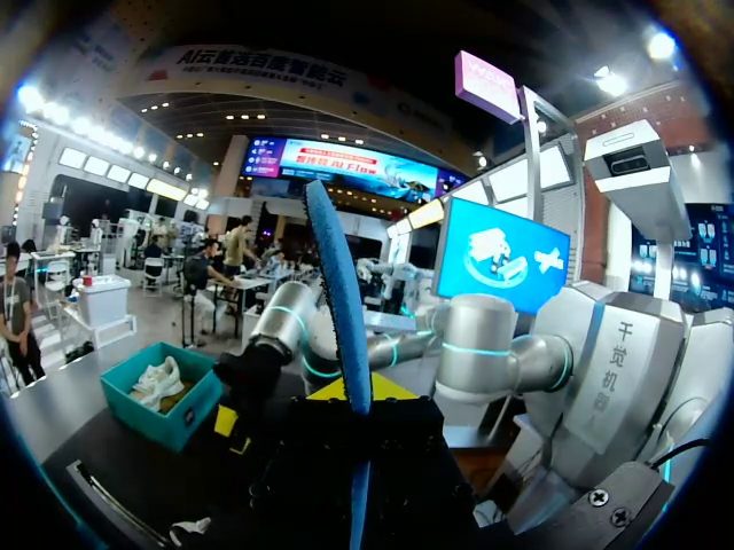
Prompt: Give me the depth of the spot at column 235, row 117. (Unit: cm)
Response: 443 cm

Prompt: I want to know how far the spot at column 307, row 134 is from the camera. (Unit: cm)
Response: 543 cm

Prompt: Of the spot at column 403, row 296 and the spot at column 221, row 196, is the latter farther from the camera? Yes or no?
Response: yes

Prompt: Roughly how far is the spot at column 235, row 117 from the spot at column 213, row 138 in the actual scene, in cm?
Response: 134 cm

